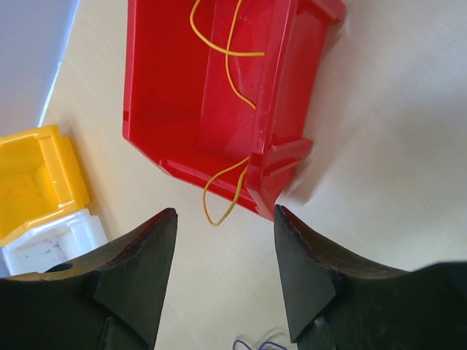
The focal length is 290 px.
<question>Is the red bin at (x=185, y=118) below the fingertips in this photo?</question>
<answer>no</answer>
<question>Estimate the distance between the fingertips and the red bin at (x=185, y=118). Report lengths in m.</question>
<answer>0.132</answer>
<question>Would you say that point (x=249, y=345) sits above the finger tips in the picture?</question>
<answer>no</answer>
